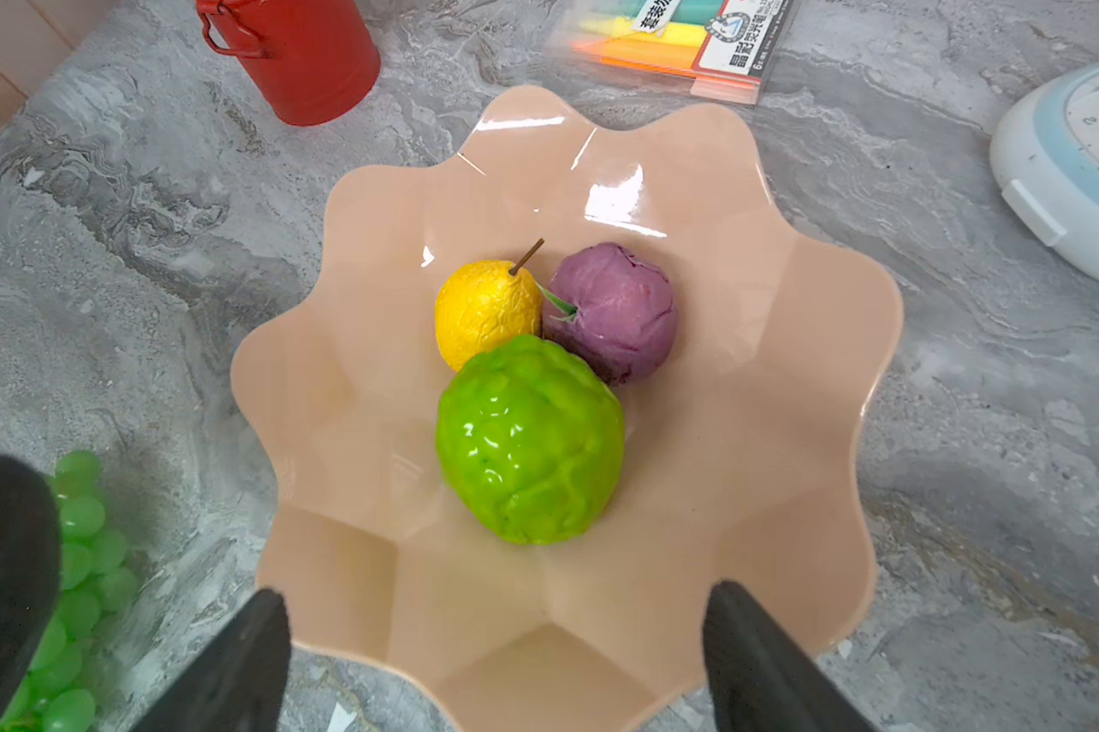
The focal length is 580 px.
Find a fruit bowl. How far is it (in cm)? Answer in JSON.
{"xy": [818, 337], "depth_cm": 21.0}
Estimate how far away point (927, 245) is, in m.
0.27
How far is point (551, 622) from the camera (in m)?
0.21
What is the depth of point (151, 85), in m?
0.51
